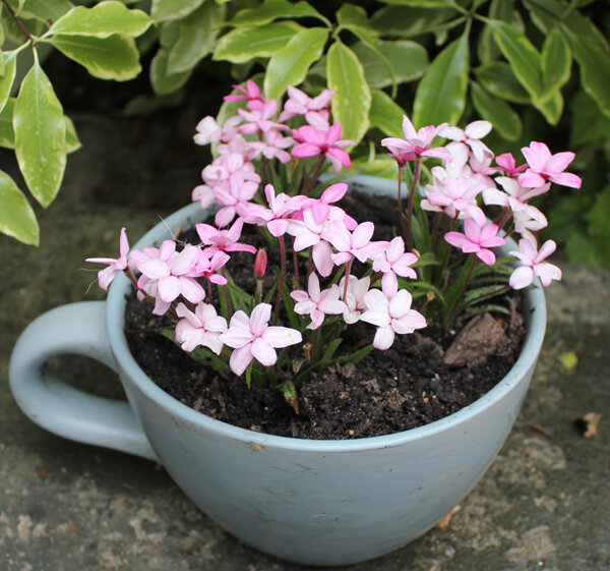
the green leaf of plant at (40,135) width across (cm): 2.1
max dimension of the cup rim at (295,442) (cm): 15.8
the cup handle at (69,399) est. width (cm): 4.5
the light blue teacup planter at (269,466)_width (cm): 18.3
the pink flower cluster at (327,231) camera range (cm): 41.6
